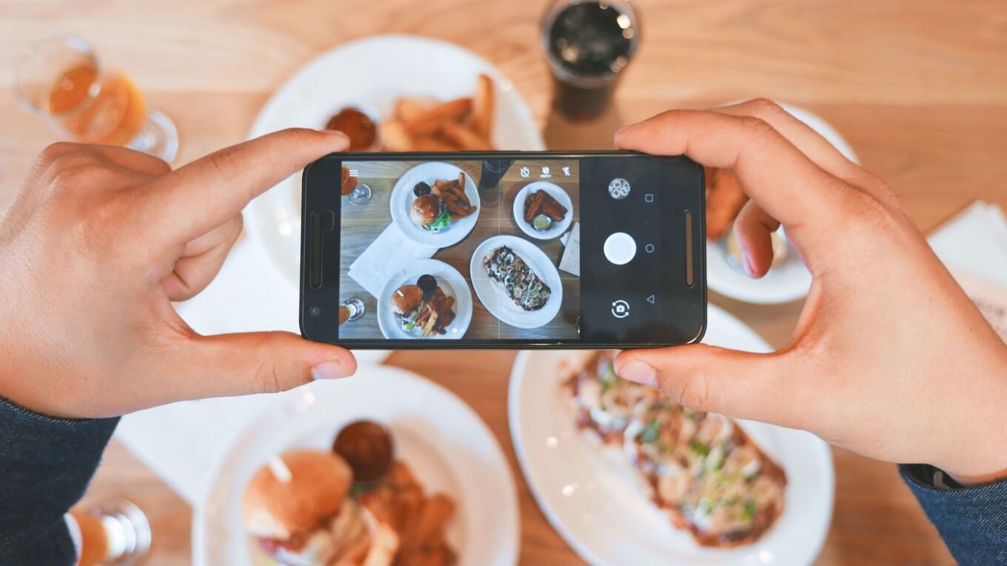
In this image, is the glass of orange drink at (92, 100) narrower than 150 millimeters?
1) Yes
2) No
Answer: 1
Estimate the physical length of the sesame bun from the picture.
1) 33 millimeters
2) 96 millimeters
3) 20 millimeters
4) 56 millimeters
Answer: 2
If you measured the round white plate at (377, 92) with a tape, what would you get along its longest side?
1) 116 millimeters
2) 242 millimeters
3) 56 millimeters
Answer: 2
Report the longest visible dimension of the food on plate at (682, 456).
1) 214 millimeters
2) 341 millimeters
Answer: 1
